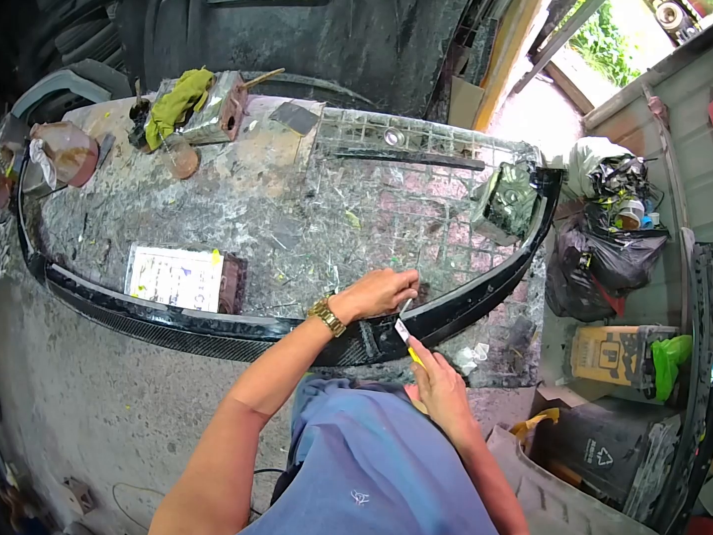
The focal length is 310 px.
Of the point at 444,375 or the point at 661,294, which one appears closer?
the point at 444,375

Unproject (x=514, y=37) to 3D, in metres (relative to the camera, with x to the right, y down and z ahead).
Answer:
(0.687, -1.099, 0.982)

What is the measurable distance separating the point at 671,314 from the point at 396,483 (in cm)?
175.5

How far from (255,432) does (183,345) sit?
0.298 meters

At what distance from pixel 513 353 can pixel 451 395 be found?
0.262 meters

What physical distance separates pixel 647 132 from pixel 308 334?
7.268 feet

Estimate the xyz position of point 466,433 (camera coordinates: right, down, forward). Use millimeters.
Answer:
(155, 246, 379)

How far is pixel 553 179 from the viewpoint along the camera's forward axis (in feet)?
1.813

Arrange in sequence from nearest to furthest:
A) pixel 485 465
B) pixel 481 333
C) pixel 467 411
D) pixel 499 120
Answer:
1. pixel 485 465
2. pixel 467 411
3. pixel 481 333
4. pixel 499 120

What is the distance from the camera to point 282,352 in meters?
0.389

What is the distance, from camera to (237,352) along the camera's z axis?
0.518 metres

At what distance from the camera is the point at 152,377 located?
4.144ft

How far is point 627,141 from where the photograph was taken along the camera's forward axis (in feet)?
4.277

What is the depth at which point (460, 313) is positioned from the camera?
52.1 centimetres

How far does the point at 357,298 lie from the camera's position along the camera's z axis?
0.445m

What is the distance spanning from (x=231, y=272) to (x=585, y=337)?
171.6 centimetres

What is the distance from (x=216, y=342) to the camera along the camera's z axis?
501 mm

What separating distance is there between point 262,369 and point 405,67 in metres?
1.371

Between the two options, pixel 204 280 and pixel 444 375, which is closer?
pixel 444 375

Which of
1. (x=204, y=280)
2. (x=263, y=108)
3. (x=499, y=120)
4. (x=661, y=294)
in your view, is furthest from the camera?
(x=499, y=120)

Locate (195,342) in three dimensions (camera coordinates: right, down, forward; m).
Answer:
(-0.308, 0.135, 0.504)

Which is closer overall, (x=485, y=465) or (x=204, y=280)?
(x=485, y=465)

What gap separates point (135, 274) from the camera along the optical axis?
506 millimetres
